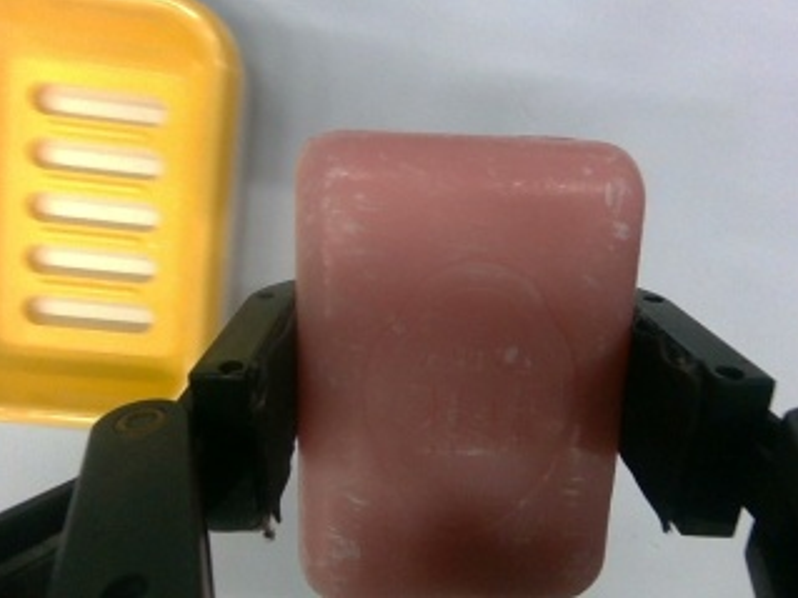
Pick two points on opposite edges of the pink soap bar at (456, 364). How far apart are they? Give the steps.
Real size: about 4.9 cm
Endpoints: (301, 364), (624, 364)
Size in the image = 624 - 301 = 323 px
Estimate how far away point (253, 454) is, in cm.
7.0
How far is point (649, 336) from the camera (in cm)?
8.2
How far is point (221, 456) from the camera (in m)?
0.070
